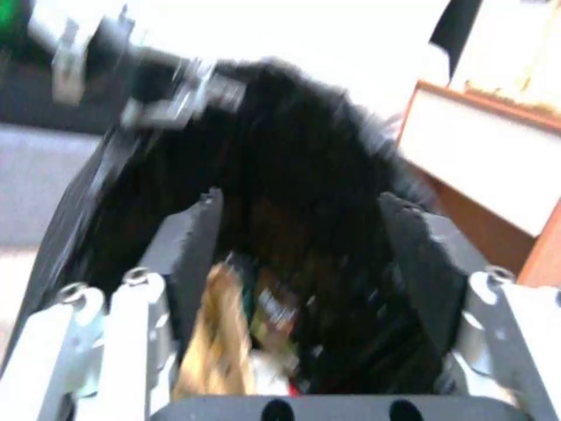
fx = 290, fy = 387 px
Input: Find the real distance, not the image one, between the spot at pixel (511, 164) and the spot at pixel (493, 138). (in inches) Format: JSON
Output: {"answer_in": 2.2}
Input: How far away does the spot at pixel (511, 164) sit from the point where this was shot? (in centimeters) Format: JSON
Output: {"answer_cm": 59.3}
